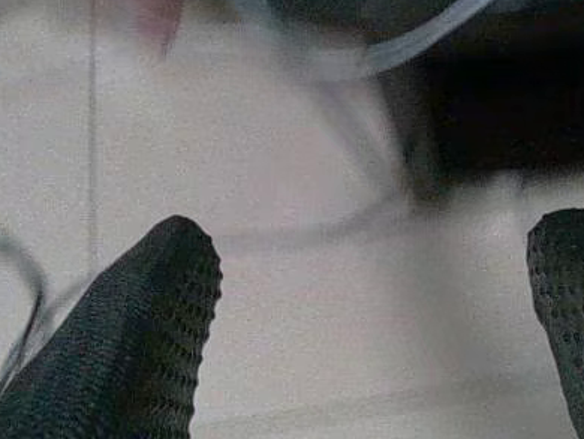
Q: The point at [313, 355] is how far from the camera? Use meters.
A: 0.722
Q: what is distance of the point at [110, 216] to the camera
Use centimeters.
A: 84.4
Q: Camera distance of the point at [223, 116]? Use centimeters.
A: 84.0
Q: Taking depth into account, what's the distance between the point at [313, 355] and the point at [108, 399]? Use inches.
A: 26.6
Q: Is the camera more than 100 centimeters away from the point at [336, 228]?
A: No.
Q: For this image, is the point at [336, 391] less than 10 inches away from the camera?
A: No.
